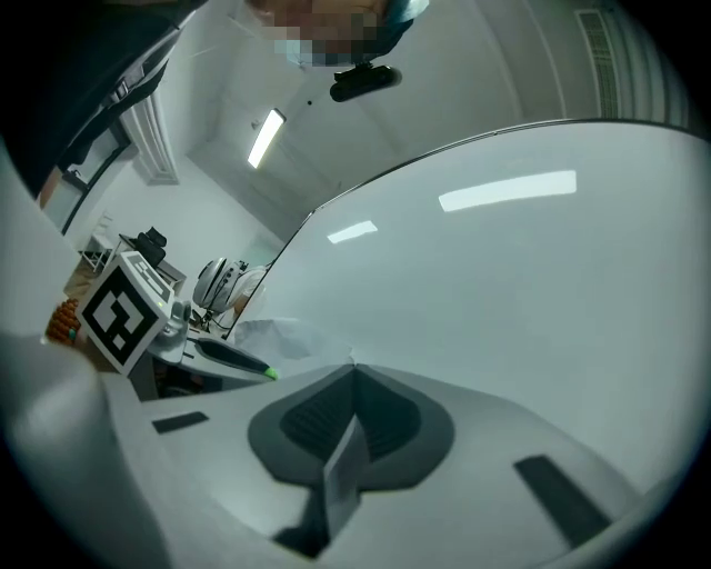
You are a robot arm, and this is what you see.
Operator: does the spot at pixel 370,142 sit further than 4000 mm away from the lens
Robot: no
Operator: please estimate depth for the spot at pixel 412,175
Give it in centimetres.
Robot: Estimated at 25.8 cm.
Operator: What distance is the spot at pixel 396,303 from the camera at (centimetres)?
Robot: Somewhere near 13.1 cm.
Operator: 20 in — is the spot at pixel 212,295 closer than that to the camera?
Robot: no
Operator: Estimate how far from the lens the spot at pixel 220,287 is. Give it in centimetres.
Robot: Close to 107.9 cm.
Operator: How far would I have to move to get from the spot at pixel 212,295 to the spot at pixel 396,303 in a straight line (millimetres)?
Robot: ~1435 mm
